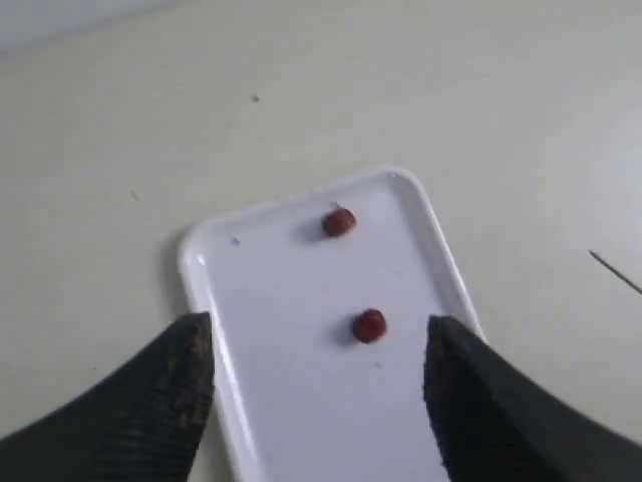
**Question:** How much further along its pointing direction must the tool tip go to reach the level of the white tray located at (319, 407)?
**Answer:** 7.1 in.

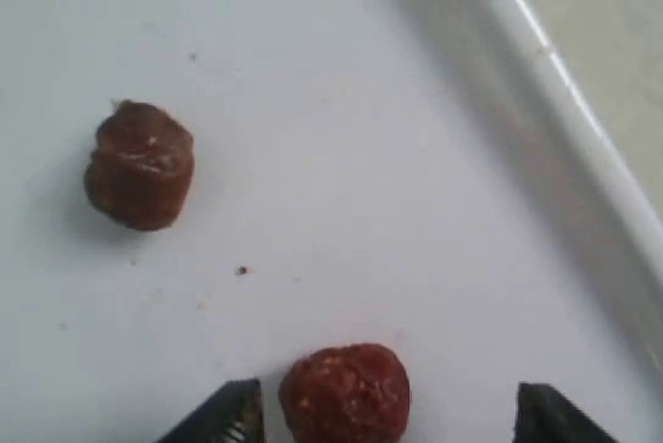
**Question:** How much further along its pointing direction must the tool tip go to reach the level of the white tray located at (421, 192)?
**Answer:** 1.2 in.

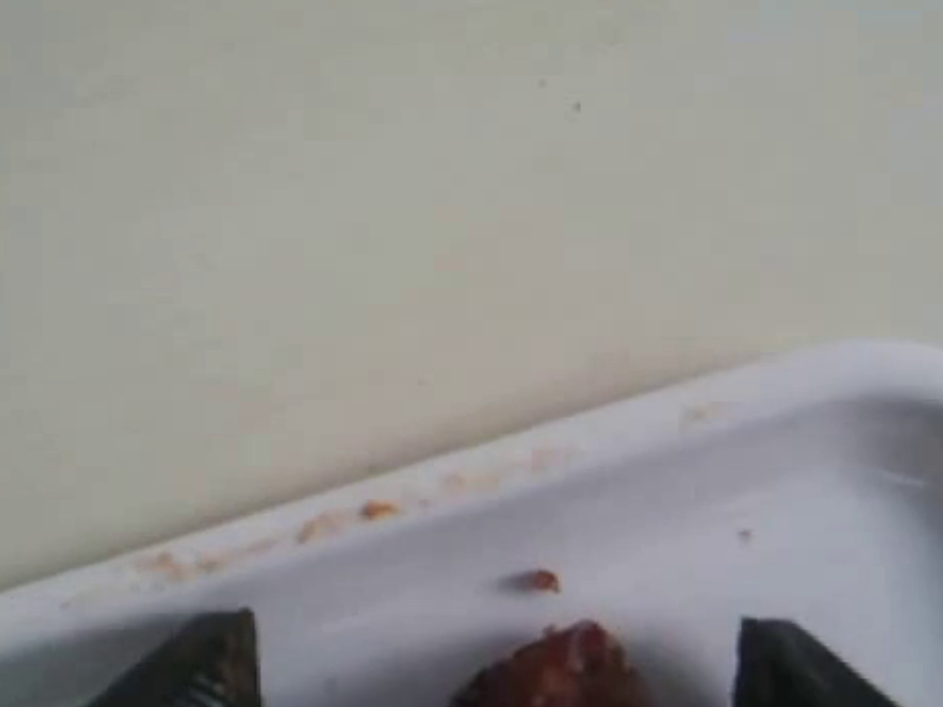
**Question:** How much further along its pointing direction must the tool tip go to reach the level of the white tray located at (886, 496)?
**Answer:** 0.6 in.

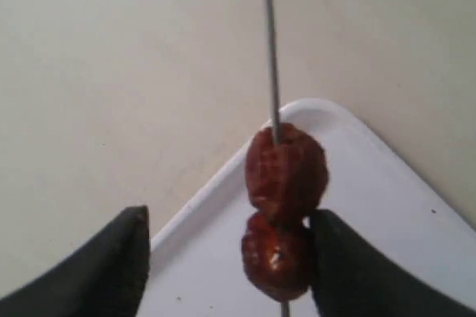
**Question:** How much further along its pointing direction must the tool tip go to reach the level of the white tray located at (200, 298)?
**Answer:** 4.5 in.

